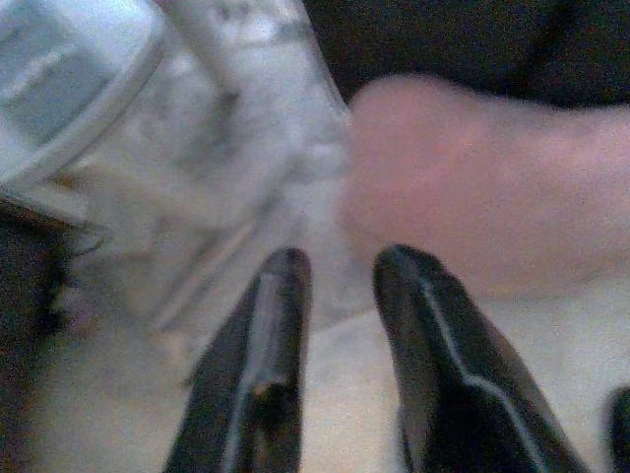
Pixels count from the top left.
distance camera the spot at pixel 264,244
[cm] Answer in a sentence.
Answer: Its depth is about 73 centimeters.
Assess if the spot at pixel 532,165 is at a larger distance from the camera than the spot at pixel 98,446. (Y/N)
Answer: N.
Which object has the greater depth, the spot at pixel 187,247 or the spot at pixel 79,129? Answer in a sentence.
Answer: That would be the spot at pixel 187,247.
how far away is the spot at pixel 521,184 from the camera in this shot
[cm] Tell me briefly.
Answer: Looks like 37 centimeters.
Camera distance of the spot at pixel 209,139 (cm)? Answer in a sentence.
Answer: That's 80 centimeters.
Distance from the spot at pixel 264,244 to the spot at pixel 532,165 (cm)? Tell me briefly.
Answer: Roughly 48 centimeters.
